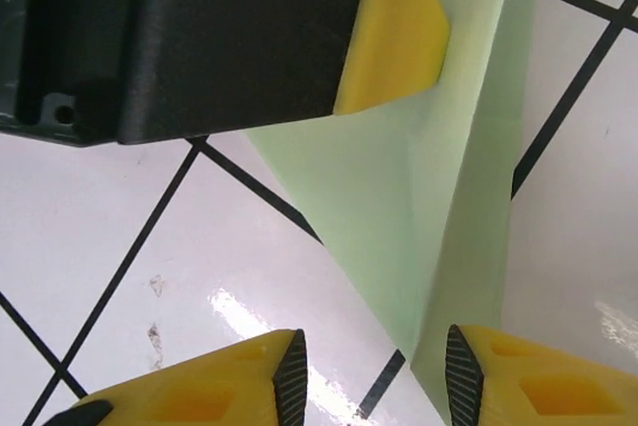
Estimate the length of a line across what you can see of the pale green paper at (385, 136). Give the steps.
Real span ≈ 7.8 cm
Endpoints: (278, 125), (517, 150)
Span in pixels = √((517 − 278)² + (150 − 125)²) = 240 px
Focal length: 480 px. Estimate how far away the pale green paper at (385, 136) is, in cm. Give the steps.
Depth = focal length × real span ÷ span in pixels = 480 × 7.8 ÷ 240 = 15.6 cm
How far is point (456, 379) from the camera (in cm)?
9.2
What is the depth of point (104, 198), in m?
0.18
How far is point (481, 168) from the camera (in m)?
0.14
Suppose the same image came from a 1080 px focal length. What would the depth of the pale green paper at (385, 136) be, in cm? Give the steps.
Depth = focal length × real span ÷ span in pixels = 1080 × 7.8 ÷ 240 = 35.1 cm
